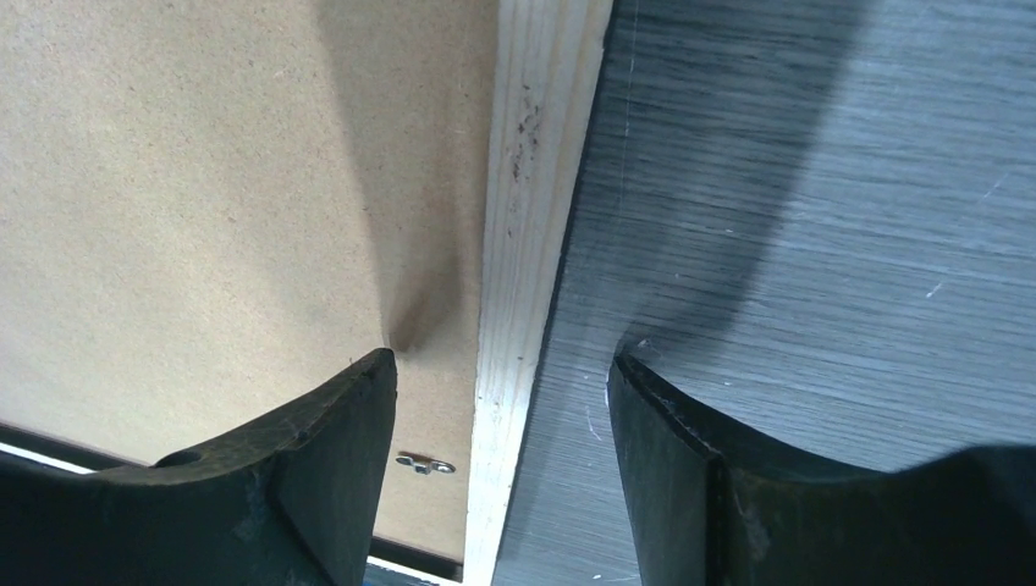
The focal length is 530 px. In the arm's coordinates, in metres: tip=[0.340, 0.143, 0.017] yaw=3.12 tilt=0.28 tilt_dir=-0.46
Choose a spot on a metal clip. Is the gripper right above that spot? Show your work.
Metal clip: pixel (422, 463)
Where the gripper would land: (501, 363)
Offset right in the picture ≈ -0.032 m
Offset up in the picture ≈ -0.072 m
Picture right, in the arm's axes = (cos(yaw), sin(yaw)) = (cos(3.12), sin(3.12)) = (-1.000, 0.022)
Picture up, in the arm's axes = (-sin(yaw), cos(yaw)) = (-0.022, -1.000)
Move = offset right · picture right + offset up · picture up = -0.032 · (-1.000, 0.022) + (-0.072) · (-0.022, -1.000) = (0.034, 0.071) m
New position = tip + move = (0.340, 0.143) + (0.034, 0.071) = (0.374, 0.214) m
Length of the move = √(0.034² + 0.071²) = 0.079 m
Lined up (within 0.02 m)? 0.079 ≥ 0.02, so no
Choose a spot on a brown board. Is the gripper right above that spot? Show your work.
Brown board: pixel (242, 139)
Where the gripper would land: (501, 363)
Offset right in the picture ≈ -0.054 m
Offset up in the picture ≈ 0.064 m
Picture right, in the arm's axes = (cos(yaw), sin(yaw)) = (cos(3.12), sin(3.12)) = (-1.000, 0.022)
Picture up, in the arm's axes = (-sin(yaw), cos(yaw)) = (-0.022, -1.000)
Move = offset right · picture right + offset up · picture up = -0.054 · (-1.000, 0.022) + 0.064 · (-0.022, -1.000) = (0.053, -0.065) m
New position = tip + move = (0.340, 0.143) + (0.053, -0.065) = (0.393, 0.078) m
Length of the move = √(0.053² + (-0.065)²) = 0.084 m
Lined up (within 0.02 m)? 0.084 ≥ 0.02, so no
